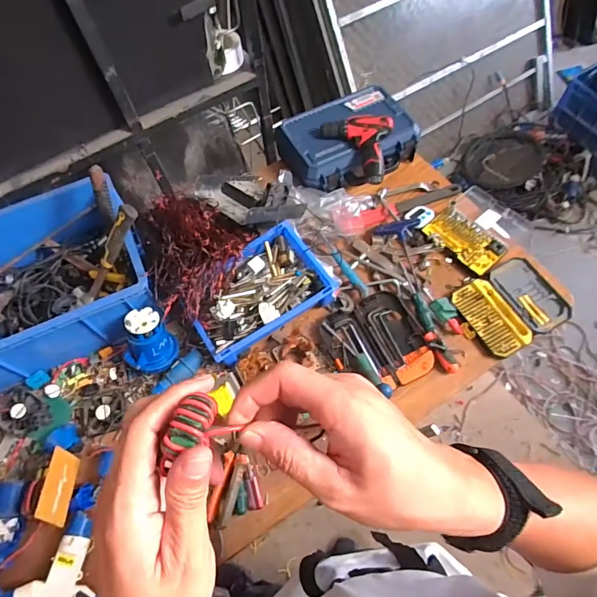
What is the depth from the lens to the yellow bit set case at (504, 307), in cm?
95.2
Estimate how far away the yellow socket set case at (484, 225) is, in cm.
105.2
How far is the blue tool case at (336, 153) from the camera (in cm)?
113.8
